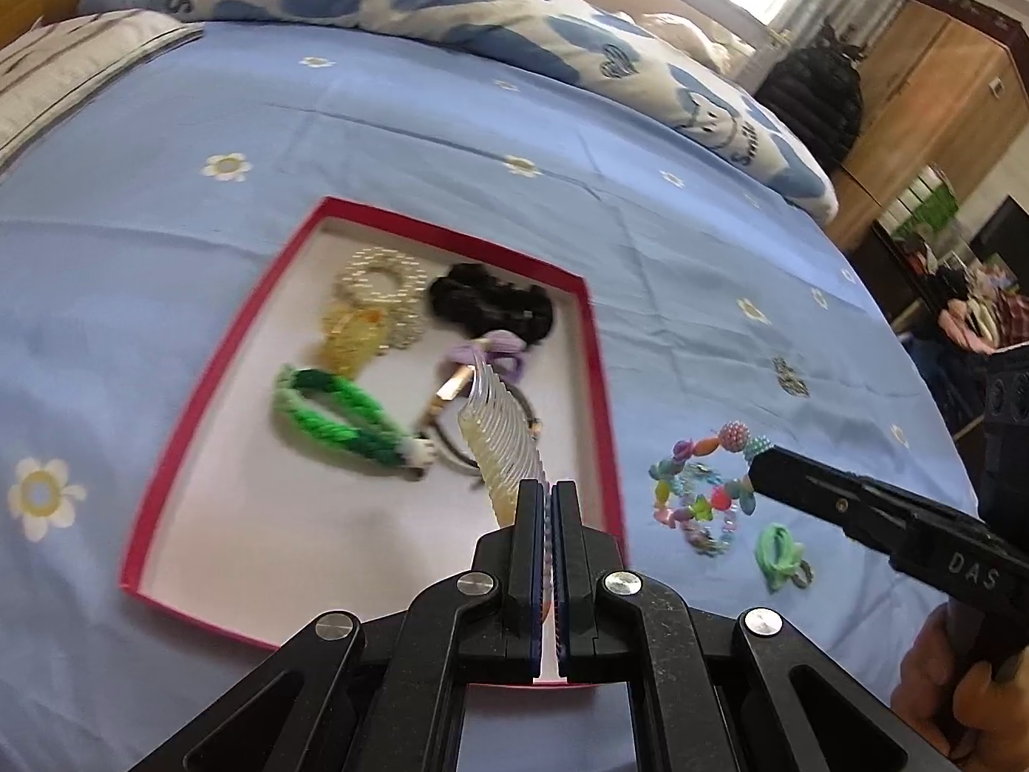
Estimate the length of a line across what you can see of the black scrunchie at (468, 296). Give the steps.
True span: about 8.8 cm
Opposite edges: (431, 284), (551, 328)
Apparent span = sqrt((551 - 431)^2 + (328 - 284)^2) = 128 px
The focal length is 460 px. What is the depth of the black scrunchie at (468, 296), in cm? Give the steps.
Depth = focal length * true span / apparent span = 460 * 8.8 / 128 = 31.6 cm
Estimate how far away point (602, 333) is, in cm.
37.0
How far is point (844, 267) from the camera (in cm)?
99.5
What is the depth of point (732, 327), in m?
0.483
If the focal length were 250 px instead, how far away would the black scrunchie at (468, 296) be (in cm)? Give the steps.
Depth = focal length * true span / apparent span = 250 * 8.8 / 128 = 17.2 cm
